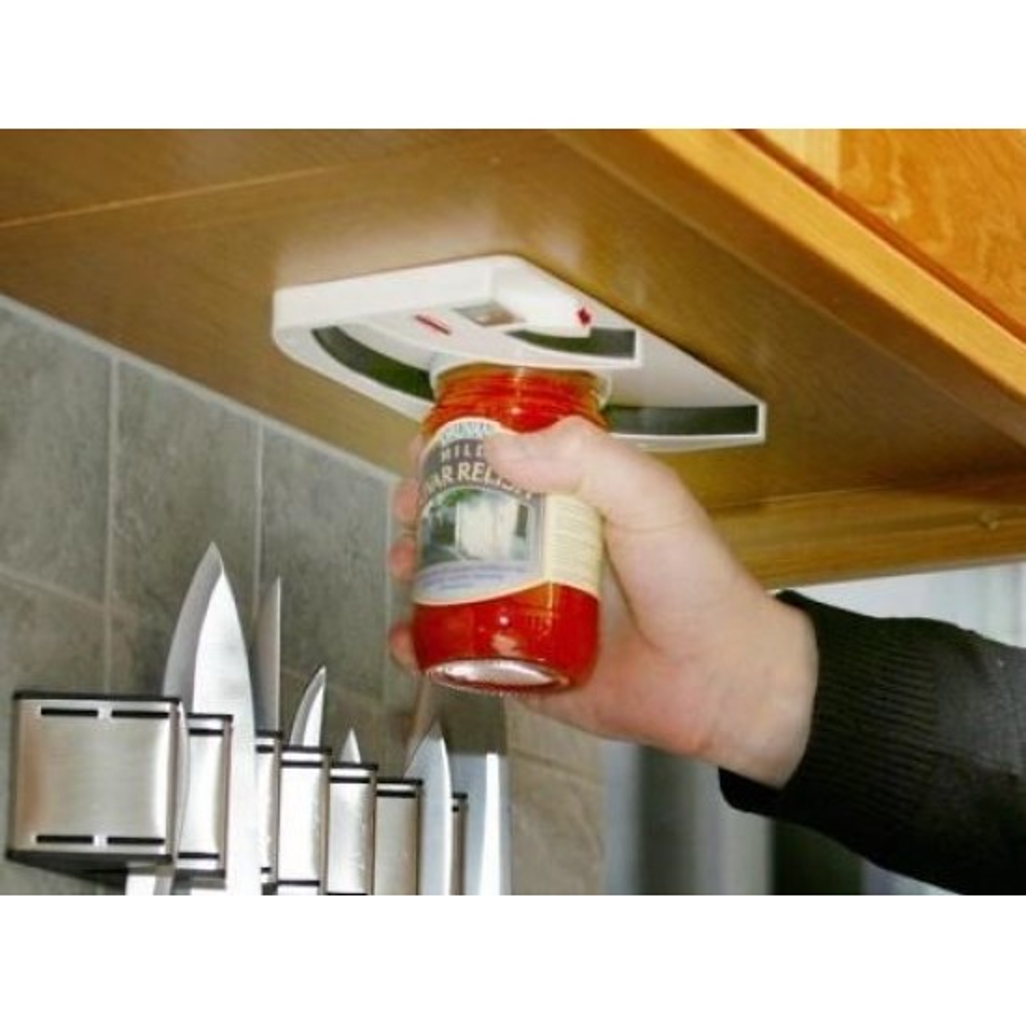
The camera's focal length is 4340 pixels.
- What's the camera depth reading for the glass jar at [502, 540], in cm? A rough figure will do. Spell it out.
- One hundred forty-seven centimetres
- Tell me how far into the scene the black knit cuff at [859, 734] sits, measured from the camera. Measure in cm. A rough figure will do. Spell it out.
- One hundred sixty-eight centimetres
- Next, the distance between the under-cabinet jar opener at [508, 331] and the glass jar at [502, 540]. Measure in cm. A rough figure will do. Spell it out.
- Seven centimetres
